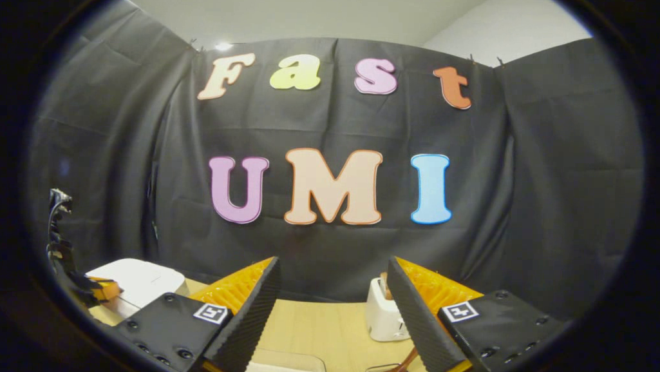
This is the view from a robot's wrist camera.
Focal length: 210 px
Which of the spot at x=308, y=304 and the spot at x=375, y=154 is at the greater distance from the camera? The spot at x=375, y=154.
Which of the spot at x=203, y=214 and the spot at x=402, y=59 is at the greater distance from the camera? The spot at x=402, y=59.
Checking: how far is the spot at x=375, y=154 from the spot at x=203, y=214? 28.9 inches.
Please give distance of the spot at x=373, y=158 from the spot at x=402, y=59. 28.4 inches.
